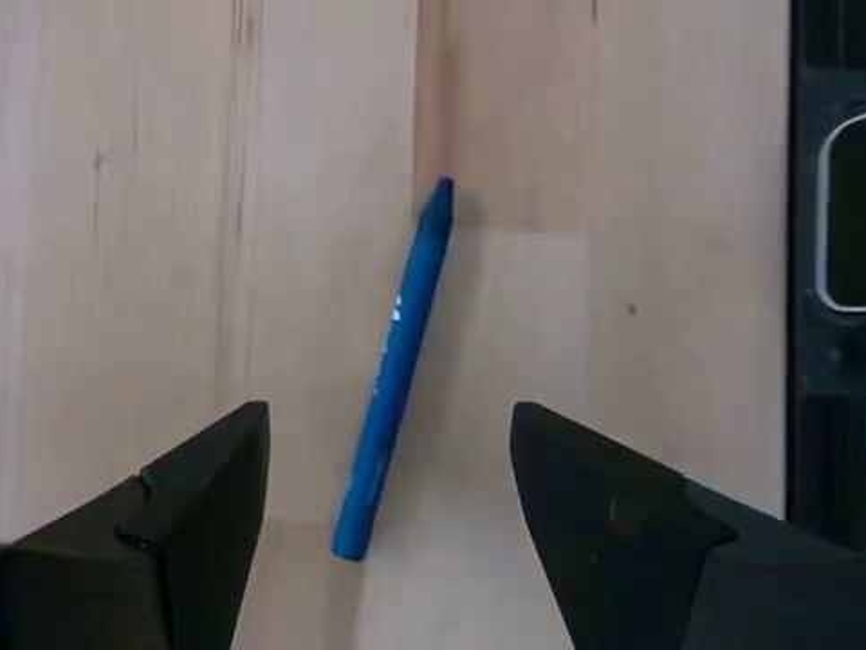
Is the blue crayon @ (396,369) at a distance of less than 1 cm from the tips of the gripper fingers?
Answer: No.
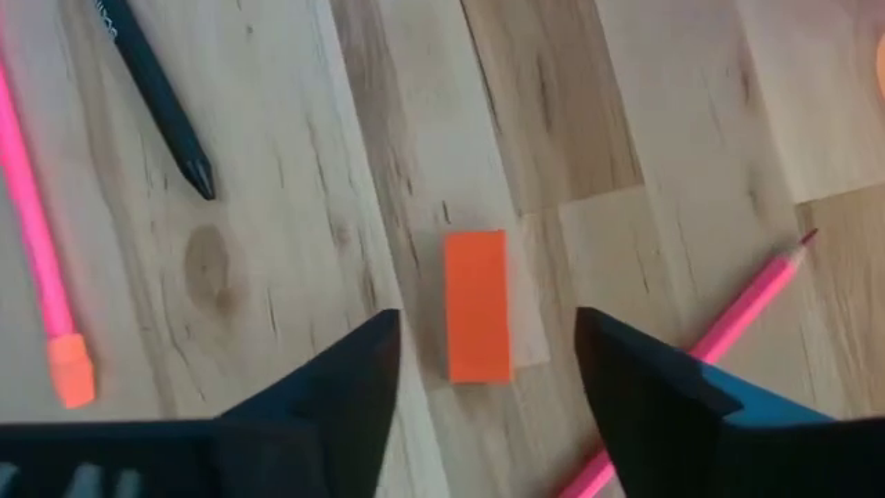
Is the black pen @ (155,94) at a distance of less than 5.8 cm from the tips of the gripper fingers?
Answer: No.
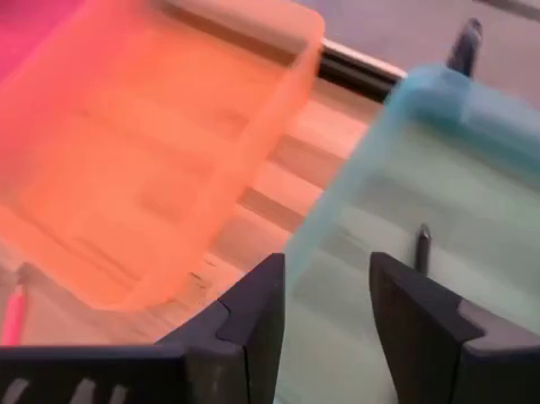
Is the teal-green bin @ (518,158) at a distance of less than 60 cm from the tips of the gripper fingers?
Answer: Yes.
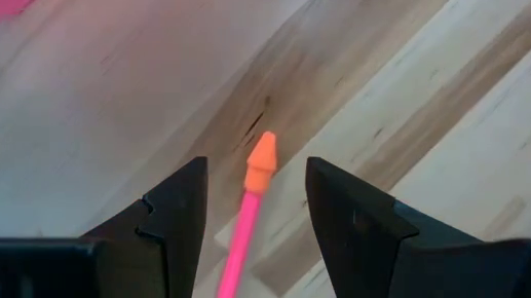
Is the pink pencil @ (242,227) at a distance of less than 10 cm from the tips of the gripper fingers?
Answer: Yes.
